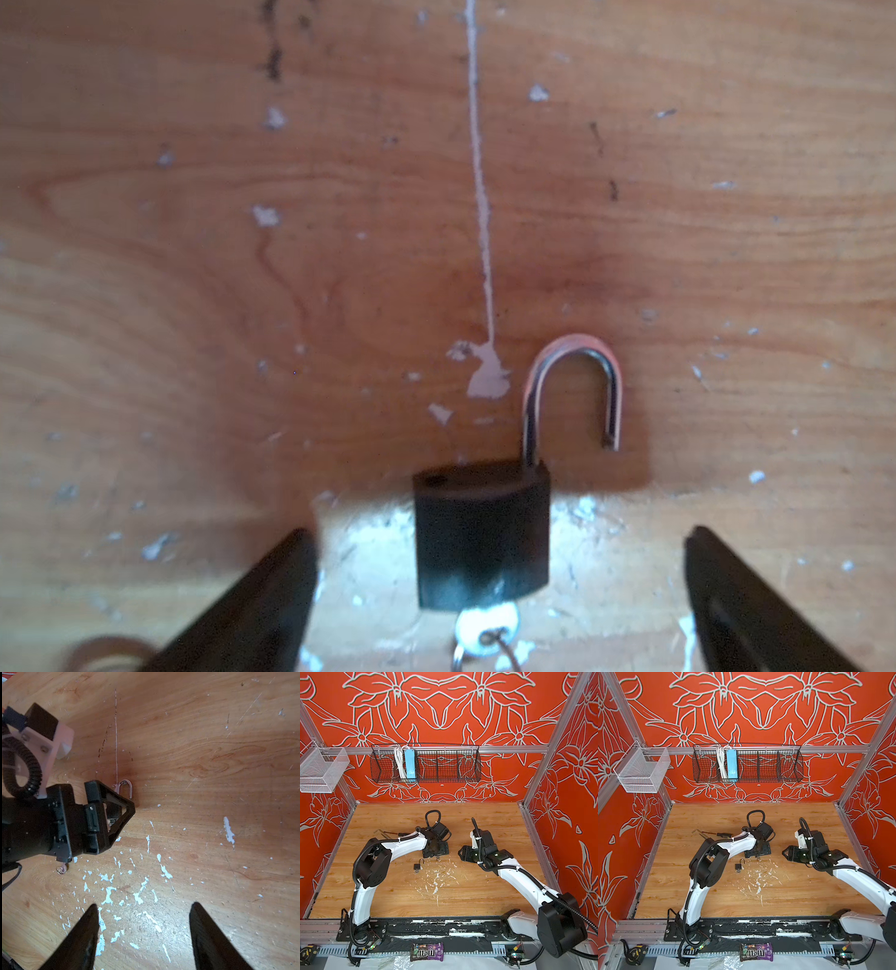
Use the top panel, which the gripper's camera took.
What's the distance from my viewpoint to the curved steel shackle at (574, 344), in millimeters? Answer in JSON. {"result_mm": 97}
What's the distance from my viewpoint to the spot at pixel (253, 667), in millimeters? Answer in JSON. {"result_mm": 87}
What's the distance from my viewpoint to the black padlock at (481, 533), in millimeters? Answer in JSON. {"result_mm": 92}
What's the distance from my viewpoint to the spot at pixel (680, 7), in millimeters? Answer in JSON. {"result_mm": 82}
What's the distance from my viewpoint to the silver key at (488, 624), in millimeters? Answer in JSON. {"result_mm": 112}
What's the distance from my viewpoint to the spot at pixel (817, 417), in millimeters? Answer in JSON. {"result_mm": 104}
